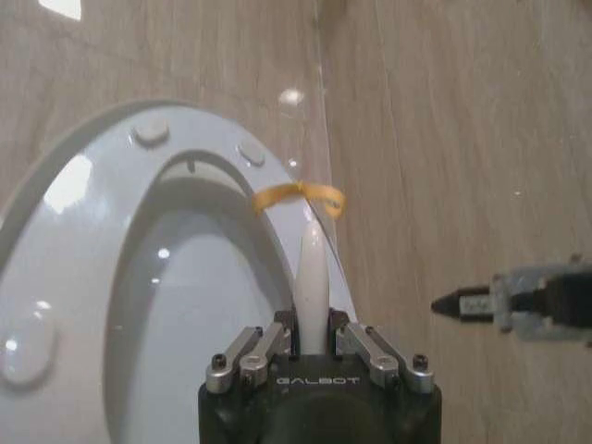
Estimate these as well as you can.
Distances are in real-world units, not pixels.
Work out how far the spot at pixel (99, 30) is from the spot at pixel (471, 305). A rough figure will do. Answer: 80 centimetres or so.
Work out how far the spot at pixel (118, 25) is from the spot at pixel (116, 296). A rough figure will do. Answer: 59 centimetres or so.
Work out how far the spot at pixel (253, 55) is from the spot at pixel (361, 154). A rough figure will do. Answer: 37 centimetres or so.
What's the depth to the spot at pixel (361, 154)? A rough figure will do. Answer: Somewhere near 80 centimetres.
Relative to the camera, is the spot at pixel (99, 30) farther off than the spot at pixel (253, 55)? Write 1 for yes and 0 for no. Answer: 0
How far off is the spot at pixel (471, 305) from whoever took this picture? A rough figure will do. Answer: About 22 centimetres.
